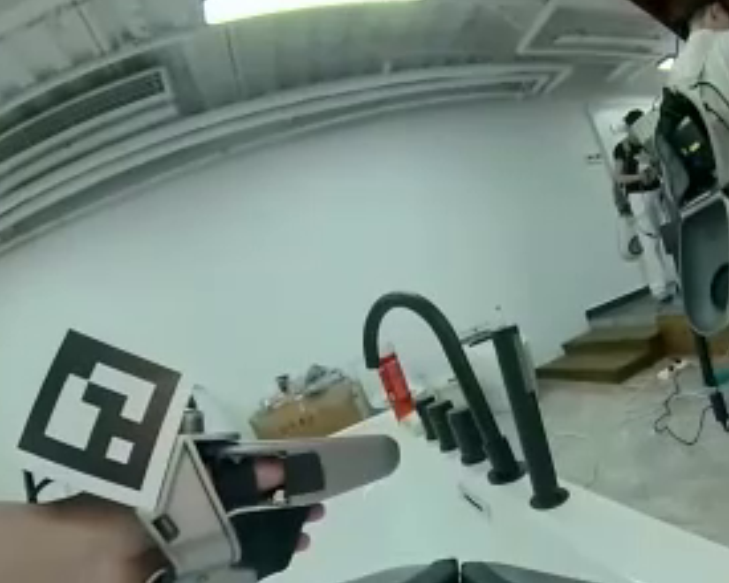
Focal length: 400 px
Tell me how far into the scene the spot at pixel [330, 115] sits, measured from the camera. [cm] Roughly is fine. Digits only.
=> 380
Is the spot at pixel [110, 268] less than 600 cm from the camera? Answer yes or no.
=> yes
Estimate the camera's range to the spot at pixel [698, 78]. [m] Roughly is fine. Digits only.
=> 1.23
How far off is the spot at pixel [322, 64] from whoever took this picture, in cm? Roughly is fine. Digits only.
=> 372
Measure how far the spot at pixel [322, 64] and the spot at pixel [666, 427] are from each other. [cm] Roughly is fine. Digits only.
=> 406
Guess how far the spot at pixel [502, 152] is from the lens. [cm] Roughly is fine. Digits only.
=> 421
